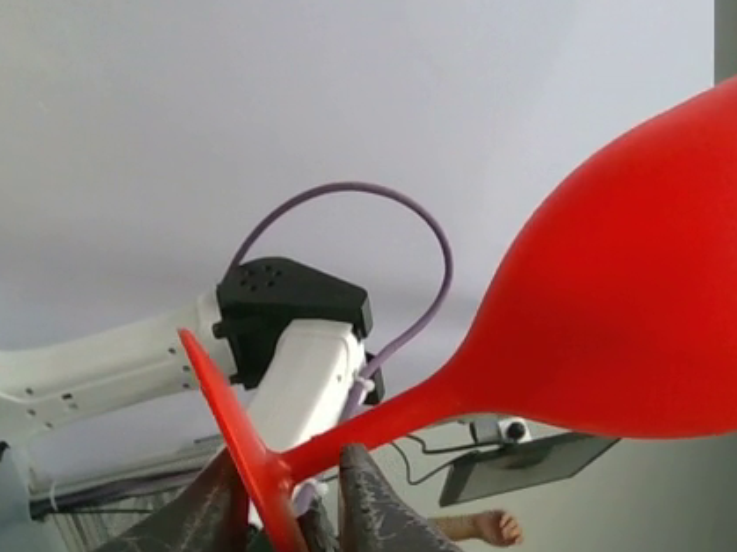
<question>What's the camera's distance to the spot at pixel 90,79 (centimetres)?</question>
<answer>Roughly 74.3 cm.</answer>
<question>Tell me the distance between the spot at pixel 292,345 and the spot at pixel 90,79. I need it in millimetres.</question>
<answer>Around 457 mm.</answer>
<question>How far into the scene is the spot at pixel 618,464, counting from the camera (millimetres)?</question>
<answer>Maybe 2721 mm.</answer>
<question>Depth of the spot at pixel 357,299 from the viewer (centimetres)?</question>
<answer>Roughly 47.5 cm from the viewpoint.</answer>
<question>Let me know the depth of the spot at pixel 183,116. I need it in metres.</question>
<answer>0.766 m from the camera.</answer>
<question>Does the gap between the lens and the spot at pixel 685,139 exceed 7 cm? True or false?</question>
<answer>True.</answer>
